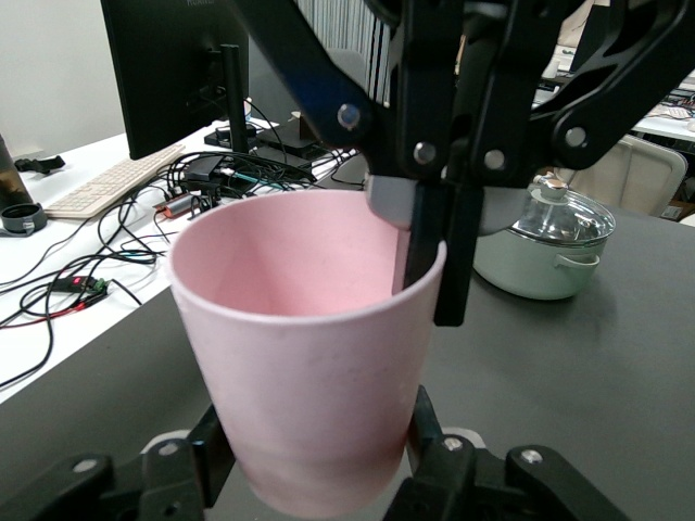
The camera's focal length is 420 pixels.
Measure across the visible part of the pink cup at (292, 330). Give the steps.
Real span ~ 9.6 cm
Opposite edges: (259, 497), (320, 190)
Span in the image = sqrt((320 - 259)**2 + (497 - 190)**2) = 313 px
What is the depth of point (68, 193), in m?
0.986
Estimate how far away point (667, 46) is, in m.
0.102
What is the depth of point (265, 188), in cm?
105.1
